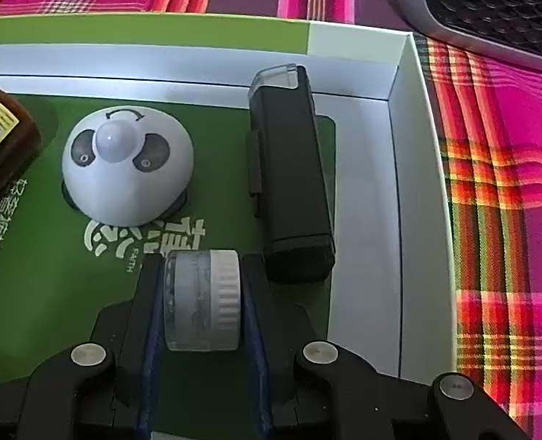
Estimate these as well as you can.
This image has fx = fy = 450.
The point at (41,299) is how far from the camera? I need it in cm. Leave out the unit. 12.7
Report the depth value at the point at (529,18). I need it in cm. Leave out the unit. 16.1
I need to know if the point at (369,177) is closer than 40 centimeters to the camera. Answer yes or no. yes
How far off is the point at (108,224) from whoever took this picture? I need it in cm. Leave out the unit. 13.7
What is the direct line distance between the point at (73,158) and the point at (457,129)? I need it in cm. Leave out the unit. 14.8
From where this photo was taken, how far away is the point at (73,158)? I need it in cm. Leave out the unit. 13.4
